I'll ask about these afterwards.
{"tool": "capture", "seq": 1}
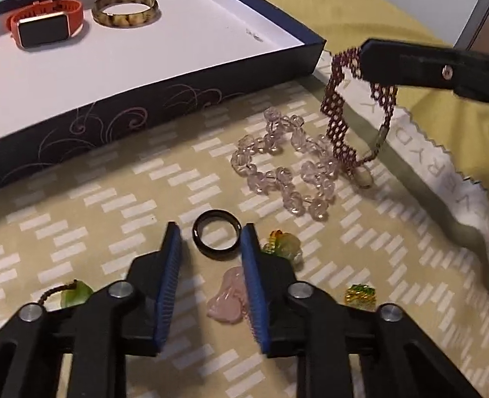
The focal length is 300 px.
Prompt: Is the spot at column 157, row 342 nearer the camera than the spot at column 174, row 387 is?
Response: Yes.

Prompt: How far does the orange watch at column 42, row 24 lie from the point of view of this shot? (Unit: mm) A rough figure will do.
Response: 161

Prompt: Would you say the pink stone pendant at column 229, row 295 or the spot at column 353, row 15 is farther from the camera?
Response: spot at column 353, row 15

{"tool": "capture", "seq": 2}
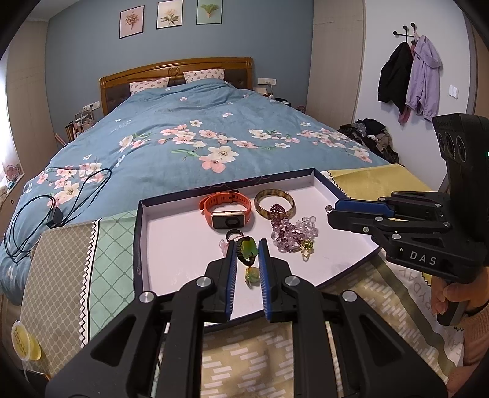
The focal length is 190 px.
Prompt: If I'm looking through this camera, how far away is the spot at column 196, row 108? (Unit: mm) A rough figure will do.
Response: 1166

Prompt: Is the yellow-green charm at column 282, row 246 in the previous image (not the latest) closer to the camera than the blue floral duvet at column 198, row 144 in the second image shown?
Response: Yes.

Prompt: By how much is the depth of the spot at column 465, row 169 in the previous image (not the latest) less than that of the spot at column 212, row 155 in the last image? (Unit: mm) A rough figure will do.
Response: 325

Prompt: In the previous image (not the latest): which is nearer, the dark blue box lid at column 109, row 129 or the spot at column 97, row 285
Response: spot at column 97, row 285

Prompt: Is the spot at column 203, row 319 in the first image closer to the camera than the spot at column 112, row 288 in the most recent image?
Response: Yes.

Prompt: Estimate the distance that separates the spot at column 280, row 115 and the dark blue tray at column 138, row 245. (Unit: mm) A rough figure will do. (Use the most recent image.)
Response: 1099

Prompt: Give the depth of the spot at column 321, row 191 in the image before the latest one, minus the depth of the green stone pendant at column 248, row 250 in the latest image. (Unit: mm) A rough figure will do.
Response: 41

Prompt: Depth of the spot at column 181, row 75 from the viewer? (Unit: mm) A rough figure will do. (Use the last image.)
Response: 1647

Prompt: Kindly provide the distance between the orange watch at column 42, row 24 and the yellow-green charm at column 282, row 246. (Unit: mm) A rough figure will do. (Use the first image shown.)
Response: 224

